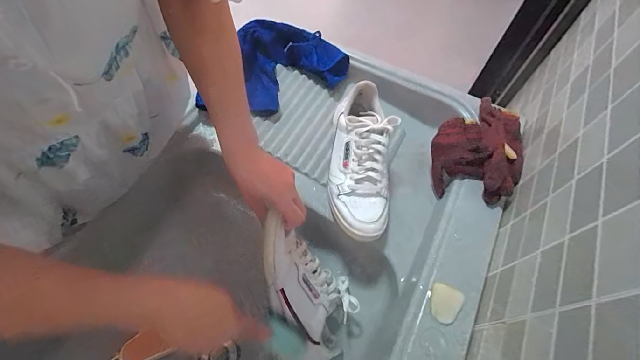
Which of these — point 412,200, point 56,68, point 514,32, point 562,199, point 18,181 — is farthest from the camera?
point 514,32

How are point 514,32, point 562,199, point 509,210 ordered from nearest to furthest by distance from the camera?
point 562,199 < point 509,210 < point 514,32

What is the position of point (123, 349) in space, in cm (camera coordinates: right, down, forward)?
(-29.3, 25.3, 47.9)

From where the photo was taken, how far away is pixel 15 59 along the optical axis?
0.20 m

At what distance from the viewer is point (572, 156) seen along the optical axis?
373mm

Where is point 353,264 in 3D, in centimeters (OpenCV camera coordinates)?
(6.1, 15.4, 58.5)

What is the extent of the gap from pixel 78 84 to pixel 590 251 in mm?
443

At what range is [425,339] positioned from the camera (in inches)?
15.91

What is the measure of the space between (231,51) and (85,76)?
0.18 meters

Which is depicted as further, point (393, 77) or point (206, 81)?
point (393, 77)

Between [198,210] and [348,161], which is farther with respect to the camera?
[198,210]

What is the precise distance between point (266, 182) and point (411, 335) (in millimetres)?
270

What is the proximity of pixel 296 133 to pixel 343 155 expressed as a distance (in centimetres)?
12.2

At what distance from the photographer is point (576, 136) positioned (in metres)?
0.38

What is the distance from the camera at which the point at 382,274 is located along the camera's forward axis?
0.56m

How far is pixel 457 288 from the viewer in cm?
42.6

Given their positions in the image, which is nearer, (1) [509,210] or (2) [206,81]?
(2) [206,81]

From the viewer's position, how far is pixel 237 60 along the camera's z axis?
0.41 meters

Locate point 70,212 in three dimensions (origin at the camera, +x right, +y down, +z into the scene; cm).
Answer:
(-29.9, 3.9, 38.4)

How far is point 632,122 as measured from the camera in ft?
0.98

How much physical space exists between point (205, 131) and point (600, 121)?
55.3 centimetres

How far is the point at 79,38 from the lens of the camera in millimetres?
232

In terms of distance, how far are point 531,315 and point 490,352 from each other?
6.6 cm
